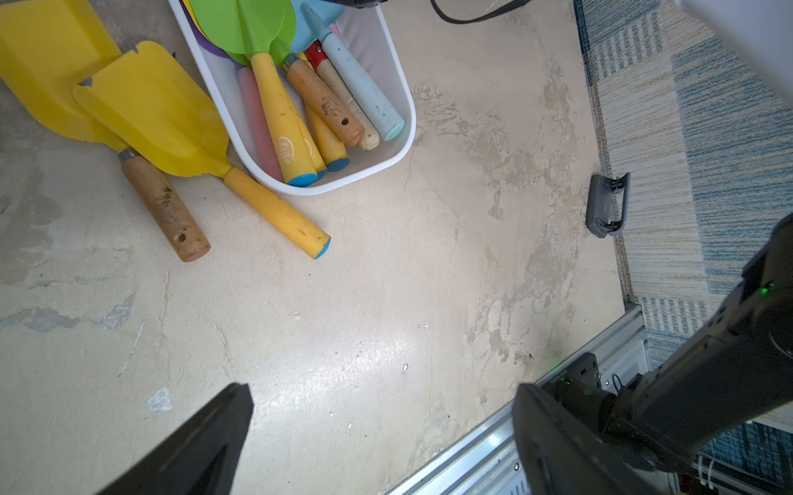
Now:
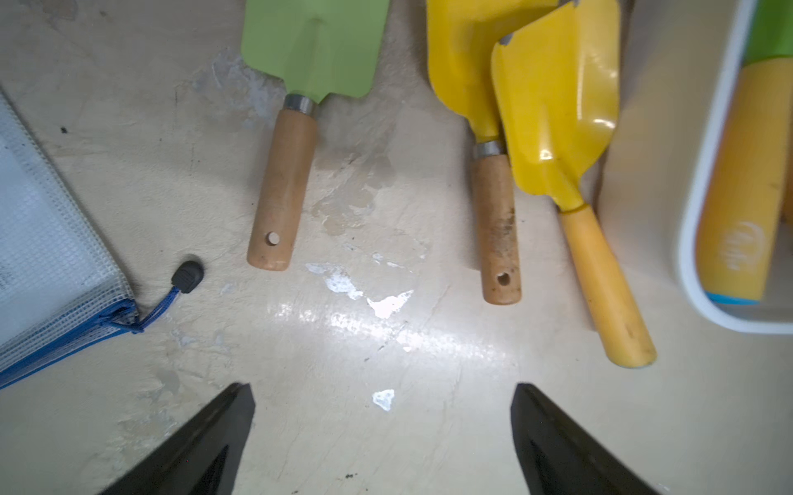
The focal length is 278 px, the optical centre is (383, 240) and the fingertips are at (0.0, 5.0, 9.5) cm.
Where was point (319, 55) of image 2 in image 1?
out of view
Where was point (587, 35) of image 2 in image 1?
[159, 67]
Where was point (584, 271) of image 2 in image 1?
[260, 210]
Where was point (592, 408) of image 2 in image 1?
[344, 302]
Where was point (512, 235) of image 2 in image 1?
[173, 206]
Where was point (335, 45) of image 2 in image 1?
out of view
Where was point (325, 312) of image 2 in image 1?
[43, 356]
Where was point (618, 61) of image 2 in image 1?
[195, 76]
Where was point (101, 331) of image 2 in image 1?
out of view
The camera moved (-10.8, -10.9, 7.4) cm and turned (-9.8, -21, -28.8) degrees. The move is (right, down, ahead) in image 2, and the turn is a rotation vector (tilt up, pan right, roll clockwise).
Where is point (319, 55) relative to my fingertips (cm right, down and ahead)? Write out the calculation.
Match in image 1: out of view, so can't triangulate
Depth by eye ~ 14.6 cm
Right of the camera ~ -3.3 cm
Down from the camera ~ -9.1 cm
From the fingertips = (right, down, depth) - fingertips = (-3.3, -9.1, 14.6) - (0.0, 5.0, 9.5) = (-3.3, -14.1, 5.1) cm
Would the fingertips close on that exact spot? no
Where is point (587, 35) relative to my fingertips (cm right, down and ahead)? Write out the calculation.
Match in image 1: (159, 67)
Lens distortion: small
Without the rotation = (159, 67) rotated by (9.8, 21, 28.8) degrees = (383, -38)
Parallax in x = 383 - 587 = -204 px
Pixels from centre = 383 - 383 = 0 px
Depth = (focal length * move right - pixels from centre * move ahead) / parallax = (278 * (-10.8) - 0 * 7.4) / (-204) = (-3002.4 - 0) / (-204) = -3002.4 / (-204) = 14.7 cm
Right of the camera ~ 10.9 cm
Down from the camera ~ -10.2 cm
From the fingertips = (right, down, depth) - fingertips = (10.9, -10.2, 14.7) - (0.0, 5.0, 9.5) = (10.9, -15.2, 5.2) cm
Would the fingertips close on that exact spot? no
